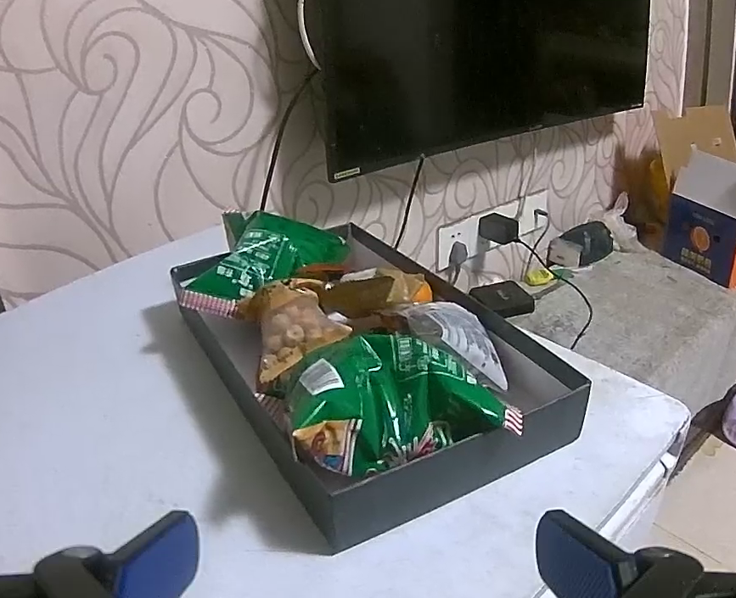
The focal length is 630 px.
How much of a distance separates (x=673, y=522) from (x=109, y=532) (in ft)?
4.523

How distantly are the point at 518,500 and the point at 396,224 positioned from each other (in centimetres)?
76.2

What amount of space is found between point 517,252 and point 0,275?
991mm

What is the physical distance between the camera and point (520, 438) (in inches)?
12.70

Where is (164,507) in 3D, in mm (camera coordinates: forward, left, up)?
(318, 112, -112)

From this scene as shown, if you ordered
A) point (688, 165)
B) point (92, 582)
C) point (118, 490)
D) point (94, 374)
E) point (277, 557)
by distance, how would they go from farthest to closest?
1. point (688, 165)
2. point (94, 374)
3. point (118, 490)
4. point (277, 557)
5. point (92, 582)

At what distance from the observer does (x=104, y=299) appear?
552 mm

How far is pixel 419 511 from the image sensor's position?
306mm

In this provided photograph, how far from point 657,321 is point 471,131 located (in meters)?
0.540

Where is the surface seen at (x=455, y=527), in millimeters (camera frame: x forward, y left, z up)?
(301, -44, -114)

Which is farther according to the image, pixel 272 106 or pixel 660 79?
pixel 660 79

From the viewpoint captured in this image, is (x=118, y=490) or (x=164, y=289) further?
(x=164, y=289)

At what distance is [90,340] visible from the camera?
48.4 cm

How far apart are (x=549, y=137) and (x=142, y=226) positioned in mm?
864

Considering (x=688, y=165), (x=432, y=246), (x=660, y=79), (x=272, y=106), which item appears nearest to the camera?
(x=272, y=106)

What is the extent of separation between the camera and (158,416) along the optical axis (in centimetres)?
39.3

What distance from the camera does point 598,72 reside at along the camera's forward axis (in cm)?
116.3

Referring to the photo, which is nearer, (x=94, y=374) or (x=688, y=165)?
(x=94, y=374)

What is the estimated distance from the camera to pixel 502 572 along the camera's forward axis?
0.273 meters

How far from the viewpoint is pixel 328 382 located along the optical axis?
0.966 feet

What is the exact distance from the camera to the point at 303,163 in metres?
0.882

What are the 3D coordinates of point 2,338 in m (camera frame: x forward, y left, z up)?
(0.500, 0.330, -0.028)

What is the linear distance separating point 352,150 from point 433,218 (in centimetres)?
30.6
